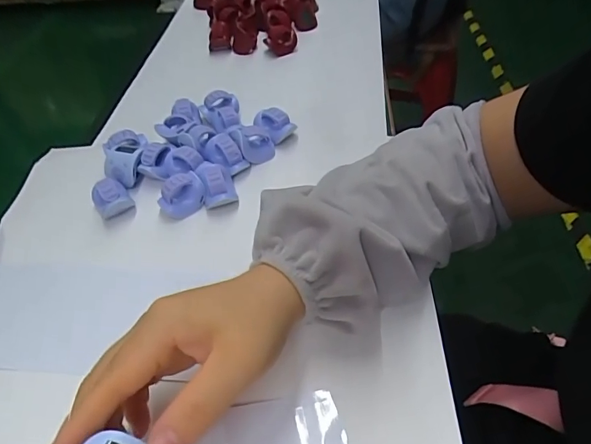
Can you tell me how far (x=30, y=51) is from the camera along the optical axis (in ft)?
3.224

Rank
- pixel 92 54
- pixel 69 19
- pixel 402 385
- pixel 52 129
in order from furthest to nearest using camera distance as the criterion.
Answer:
pixel 52 129, pixel 92 54, pixel 69 19, pixel 402 385

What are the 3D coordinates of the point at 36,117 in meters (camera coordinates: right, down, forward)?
(-0.717, -0.289, 1.202)

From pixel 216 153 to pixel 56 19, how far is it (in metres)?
0.710

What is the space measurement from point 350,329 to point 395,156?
12.7 centimetres

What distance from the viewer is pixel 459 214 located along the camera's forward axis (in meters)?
0.301

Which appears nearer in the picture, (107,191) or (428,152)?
(428,152)

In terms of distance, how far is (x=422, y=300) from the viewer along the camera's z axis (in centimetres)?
30.8

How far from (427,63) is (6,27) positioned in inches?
38.10

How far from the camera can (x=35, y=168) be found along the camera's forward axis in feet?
1.477

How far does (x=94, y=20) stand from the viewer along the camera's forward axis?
871 mm

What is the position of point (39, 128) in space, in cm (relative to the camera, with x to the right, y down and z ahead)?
(-73.3, -26.7, 124.5)

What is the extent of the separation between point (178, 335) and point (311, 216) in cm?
10.0

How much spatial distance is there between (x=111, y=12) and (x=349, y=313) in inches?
32.94

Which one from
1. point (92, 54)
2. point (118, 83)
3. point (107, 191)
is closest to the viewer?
point (107, 191)

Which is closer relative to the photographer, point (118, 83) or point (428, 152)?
point (428, 152)

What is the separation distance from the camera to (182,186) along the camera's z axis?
37.5cm

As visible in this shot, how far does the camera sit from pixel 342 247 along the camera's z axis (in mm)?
248

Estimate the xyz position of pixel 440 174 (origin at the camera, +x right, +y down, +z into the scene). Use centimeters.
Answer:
(9.9, -3.2, 29.9)

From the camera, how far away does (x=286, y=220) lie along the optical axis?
26.7 cm

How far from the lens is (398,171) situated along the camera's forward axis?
0.301 meters

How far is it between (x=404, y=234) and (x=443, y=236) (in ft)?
0.093

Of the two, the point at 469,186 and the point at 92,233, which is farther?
the point at 92,233
